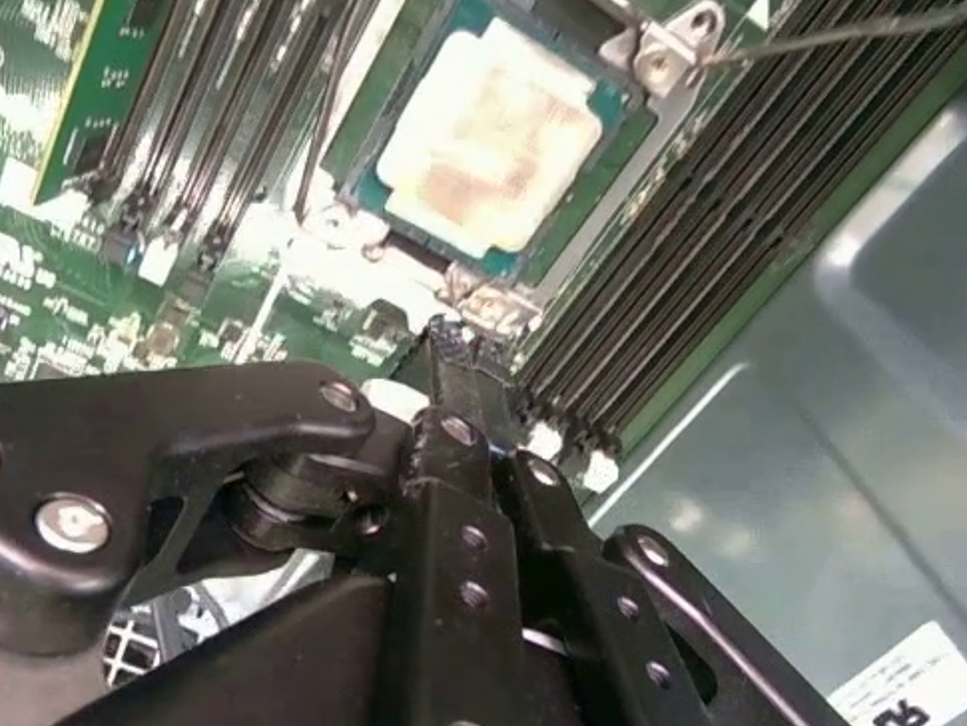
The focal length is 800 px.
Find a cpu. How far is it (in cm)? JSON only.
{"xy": [489, 132], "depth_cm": 18.4}
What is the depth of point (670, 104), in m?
0.186
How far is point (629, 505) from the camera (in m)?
0.238
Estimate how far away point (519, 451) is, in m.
0.134
